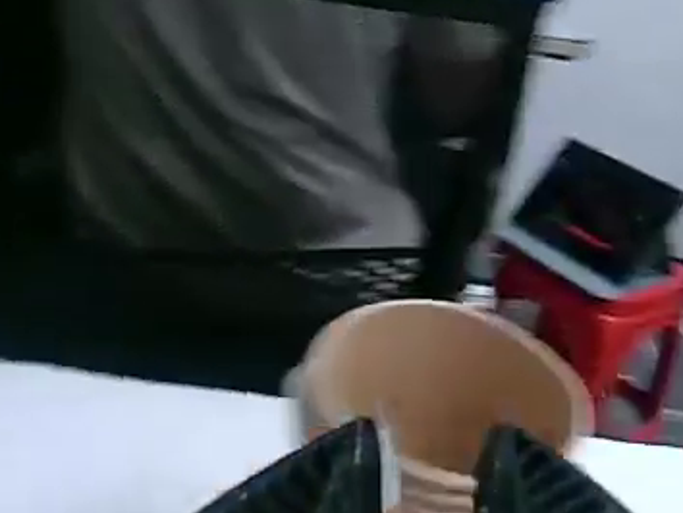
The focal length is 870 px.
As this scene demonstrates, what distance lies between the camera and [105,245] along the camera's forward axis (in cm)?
78.0

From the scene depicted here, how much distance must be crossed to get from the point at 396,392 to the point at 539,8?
40.9 cm

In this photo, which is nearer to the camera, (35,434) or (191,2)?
(35,434)

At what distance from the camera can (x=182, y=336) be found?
81.7cm

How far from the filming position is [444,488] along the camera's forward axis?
22.1cm

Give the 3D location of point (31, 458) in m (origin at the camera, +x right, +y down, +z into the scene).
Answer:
(-0.150, 0.098, 0.434)

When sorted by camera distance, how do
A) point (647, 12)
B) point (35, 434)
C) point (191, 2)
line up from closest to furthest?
1. point (35, 434)
2. point (191, 2)
3. point (647, 12)

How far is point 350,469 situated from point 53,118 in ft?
2.27

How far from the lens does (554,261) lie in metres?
1.33

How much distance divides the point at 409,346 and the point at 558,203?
118.4 cm

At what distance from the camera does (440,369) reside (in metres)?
0.28

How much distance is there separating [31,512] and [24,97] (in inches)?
16.21

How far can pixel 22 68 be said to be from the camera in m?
0.71

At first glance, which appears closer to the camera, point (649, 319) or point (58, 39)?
point (58, 39)

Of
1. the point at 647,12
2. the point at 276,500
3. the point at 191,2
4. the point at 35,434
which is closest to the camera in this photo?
the point at 276,500

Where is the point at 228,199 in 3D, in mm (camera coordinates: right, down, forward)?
(-97, -49, 767)

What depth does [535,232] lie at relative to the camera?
1406 millimetres

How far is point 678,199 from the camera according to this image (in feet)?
4.26

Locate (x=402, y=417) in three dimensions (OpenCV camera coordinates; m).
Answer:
(0.020, 0.053, 0.284)

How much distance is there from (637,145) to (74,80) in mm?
1541

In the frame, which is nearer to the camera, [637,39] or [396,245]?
[396,245]

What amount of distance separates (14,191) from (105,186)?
2.85 inches

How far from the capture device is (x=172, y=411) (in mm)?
473
